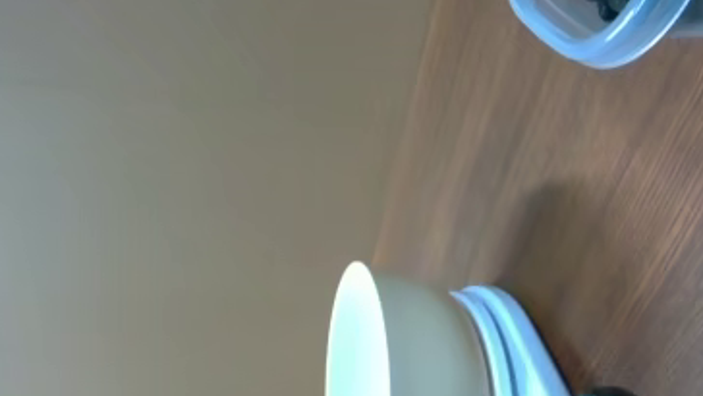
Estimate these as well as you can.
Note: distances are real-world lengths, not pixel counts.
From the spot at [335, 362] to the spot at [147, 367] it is 0.445 m.
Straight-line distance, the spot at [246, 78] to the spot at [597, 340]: 0.405 m.
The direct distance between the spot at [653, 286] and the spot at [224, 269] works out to 0.529 m.
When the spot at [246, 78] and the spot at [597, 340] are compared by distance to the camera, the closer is the spot at [597, 340].
